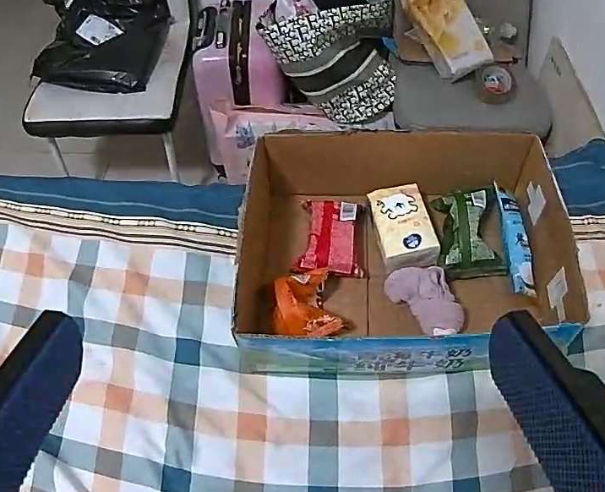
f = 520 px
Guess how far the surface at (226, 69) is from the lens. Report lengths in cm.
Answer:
120.3
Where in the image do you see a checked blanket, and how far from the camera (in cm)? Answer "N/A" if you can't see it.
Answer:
(237, 477), 47.2 cm
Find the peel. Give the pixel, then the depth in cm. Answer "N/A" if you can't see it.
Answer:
N/A
